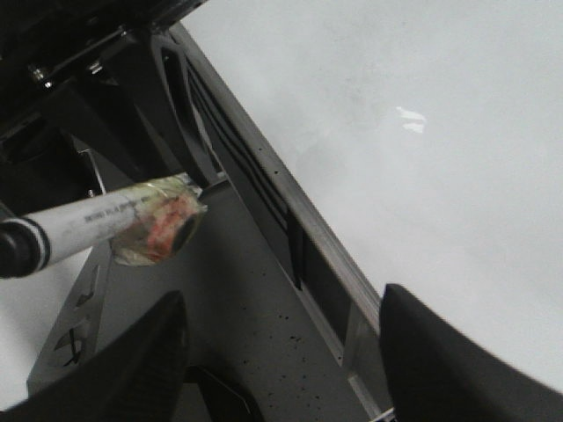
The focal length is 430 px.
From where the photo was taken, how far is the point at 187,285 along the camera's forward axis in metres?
1.114

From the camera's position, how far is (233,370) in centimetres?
96.4

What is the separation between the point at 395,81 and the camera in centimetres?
31.9

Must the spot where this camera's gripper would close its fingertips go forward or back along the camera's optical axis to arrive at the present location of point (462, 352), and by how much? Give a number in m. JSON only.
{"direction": "back", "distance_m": 0.038}

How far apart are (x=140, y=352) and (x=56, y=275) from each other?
18.55 inches

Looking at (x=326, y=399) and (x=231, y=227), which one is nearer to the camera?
(x=326, y=399)

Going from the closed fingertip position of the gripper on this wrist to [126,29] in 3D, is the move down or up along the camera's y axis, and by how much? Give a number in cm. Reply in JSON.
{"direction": "up", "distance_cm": 10.3}

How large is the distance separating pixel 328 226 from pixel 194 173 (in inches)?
6.67

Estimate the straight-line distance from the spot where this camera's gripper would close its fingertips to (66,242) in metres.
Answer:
0.064

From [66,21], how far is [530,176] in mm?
249

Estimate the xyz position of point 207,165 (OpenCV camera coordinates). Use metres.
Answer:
(-0.037, -0.017, 0.203)

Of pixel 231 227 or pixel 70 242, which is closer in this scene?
pixel 70 242

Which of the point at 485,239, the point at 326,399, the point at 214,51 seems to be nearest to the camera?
the point at 485,239

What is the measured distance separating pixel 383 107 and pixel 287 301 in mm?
776

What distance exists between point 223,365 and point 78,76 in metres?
0.894

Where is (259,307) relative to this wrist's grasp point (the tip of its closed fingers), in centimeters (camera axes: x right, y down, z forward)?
(-6.3, 22.2, 92.1)

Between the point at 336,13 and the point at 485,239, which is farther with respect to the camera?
the point at 336,13

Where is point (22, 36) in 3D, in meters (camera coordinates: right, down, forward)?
(-0.104, -0.065, 0.171)

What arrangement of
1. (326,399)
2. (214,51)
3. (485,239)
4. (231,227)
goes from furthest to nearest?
(231,227) > (326,399) > (214,51) > (485,239)

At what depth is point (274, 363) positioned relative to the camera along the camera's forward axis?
0.964 metres

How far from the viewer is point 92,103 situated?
0.616 ft

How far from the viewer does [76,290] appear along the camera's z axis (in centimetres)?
50.2

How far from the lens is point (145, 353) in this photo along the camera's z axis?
0.269 feet

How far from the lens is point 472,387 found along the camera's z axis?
68 millimetres

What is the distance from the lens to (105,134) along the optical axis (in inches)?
7.61

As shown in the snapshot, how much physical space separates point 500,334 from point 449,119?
138 mm

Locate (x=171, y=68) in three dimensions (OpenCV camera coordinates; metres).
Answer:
(-0.052, -0.062, 0.201)
